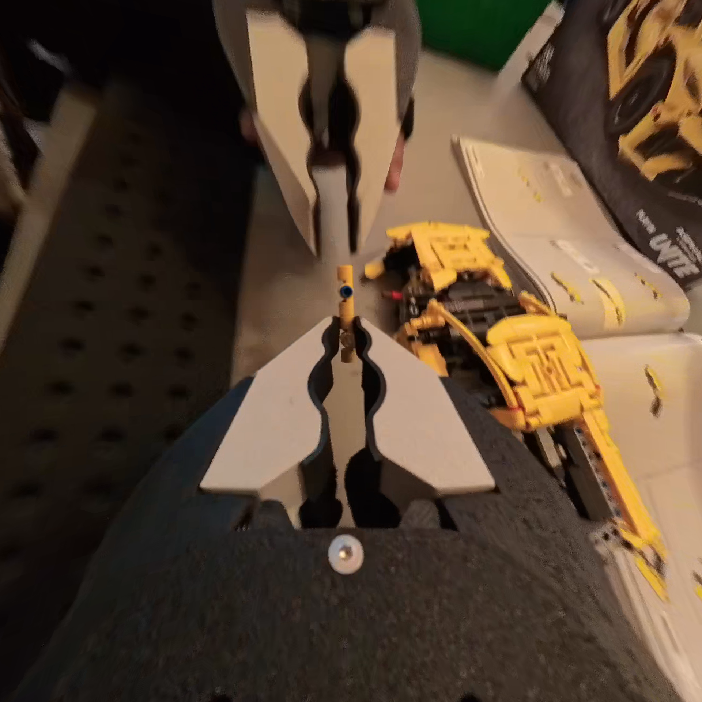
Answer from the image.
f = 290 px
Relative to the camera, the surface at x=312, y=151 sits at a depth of 13.3 centimetres.
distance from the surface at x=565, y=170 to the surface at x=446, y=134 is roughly 17.3 centimetres
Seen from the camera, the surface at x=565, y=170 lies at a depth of 38.5 centimetres.
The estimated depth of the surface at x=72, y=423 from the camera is 13.2 centimetres.
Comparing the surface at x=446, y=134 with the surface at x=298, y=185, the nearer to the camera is the surface at x=298, y=185.
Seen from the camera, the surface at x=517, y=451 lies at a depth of 7.1 centimetres.
